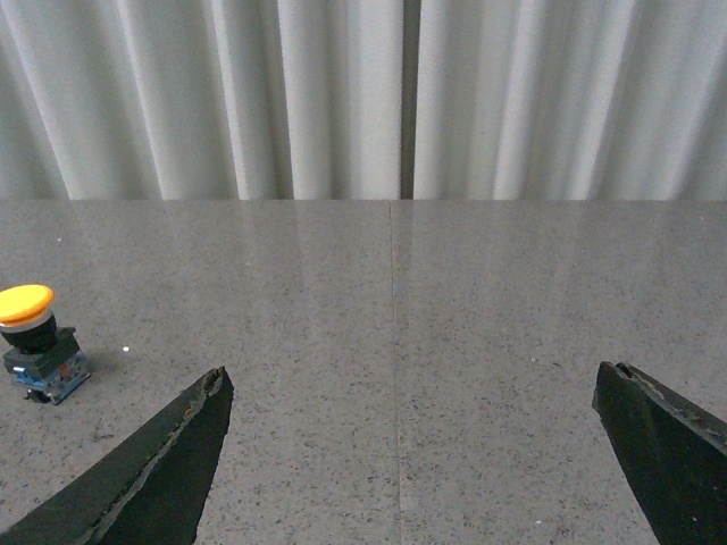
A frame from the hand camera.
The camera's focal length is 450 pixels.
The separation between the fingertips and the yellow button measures 12 in.
